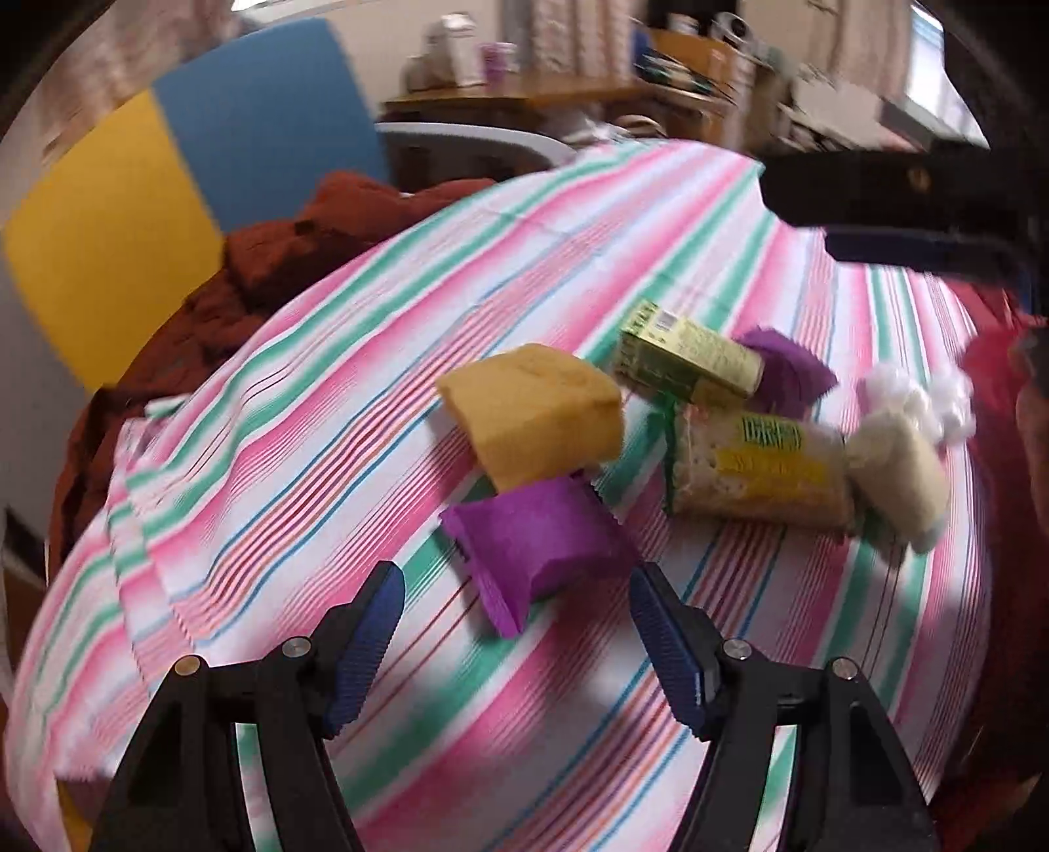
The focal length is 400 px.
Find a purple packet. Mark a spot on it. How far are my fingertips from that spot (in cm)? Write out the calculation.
Where the fingertips would meet: at (514, 562), depth ~ 13.1 cm
Purple packet: at (541, 551), depth ~ 12.9 cm
Forward = object depth - fingertip depth = 12.9 - 13.1 = -0.2 cm
Right of the fingertips ~ 0.9 cm
Down from the fingertips ~ -0.4 cm
Straight-line distance = sqrt(forward**2 + right**2 + down**2) = sqrt((-0.2)**2 + 0.9**2 + (-0.4)**2) = 1.0 cm
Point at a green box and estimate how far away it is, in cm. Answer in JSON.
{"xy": [689, 358], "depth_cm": 17.0}
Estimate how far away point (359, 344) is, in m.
0.226
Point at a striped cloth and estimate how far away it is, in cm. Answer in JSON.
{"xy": [341, 420], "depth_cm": 19.8}
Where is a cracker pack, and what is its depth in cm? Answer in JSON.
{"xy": [761, 469], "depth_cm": 15.0}
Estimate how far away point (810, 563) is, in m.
0.143
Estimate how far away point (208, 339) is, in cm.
41.3
